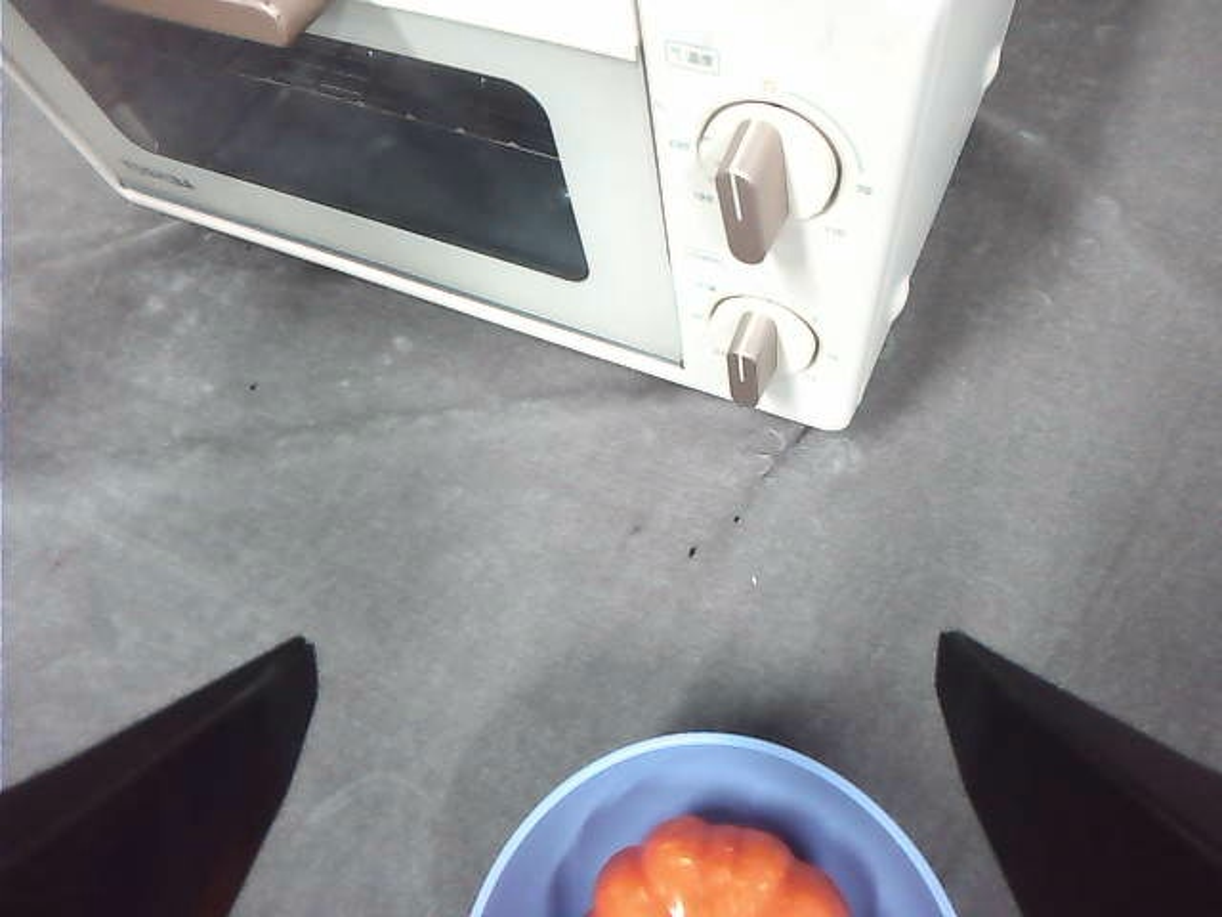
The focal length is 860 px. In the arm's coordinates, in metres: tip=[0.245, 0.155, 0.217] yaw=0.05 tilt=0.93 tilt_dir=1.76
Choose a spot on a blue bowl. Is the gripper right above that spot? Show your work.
Blue bowl: at (722, 778)
Where the gripper would land: (719, 819)
Error right in the picture ≈ 0.000 m
Error up in the picture ≈ 0.014 m
Picture right, in the arm's axes = (cos(yaw), sin(yaw)) = (cos(0.05), sin(0.05)) = (0.999, 0.050)
Picture up, in the arm's axes = (-sin(yaw), cos(yaw)) = (-0.050, 0.999)
Move = error right × picture right + error up × picture up = 0.000 × (0.999, 0.050) + 0.014 × (-0.050, 0.999) = (-0.001, 0.014) m
Goal = tip + move = (0.245, 0.155) + (-0.001, 0.014) = (0.244, 0.169) m
Length of the move = √((-0.001)² + 0.014²) = 0.014 m
Lined up (within 0.02 m)? 0.014 < 0.02, so yes
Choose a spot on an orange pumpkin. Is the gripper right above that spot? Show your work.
Orange pumpkin: at (697, 868)
Where the gripper would land: (719, 819)
Error right in the picture ≈ -0.006 m
Error up in the picture ≈ -0.014 m
Picture right, in the arm's axes = (cos(yaw), sin(yaw)) = (cos(0.05), sin(0.05)) = (0.999, 0.050)
Picture up, in the arm's axes = (-sin(yaw), cos(yaw)) = (-0.050, 0.999)
Move = error right × picture right + error up × picture up = -0.006 × (0.999, 0.050) + (-0.014) × (-0.050, 0.999) = (-0.005, -0.014) m
Goal = tip + move = (0.245, 0.155) + (-0.005, -0.014) = (0.240, 0.141) m
Length of the move = √((-0.005)² + (-0.014)²) = 0.015 m
Lined up (within 0.02 m)? 0.015 < 0.02, so yes
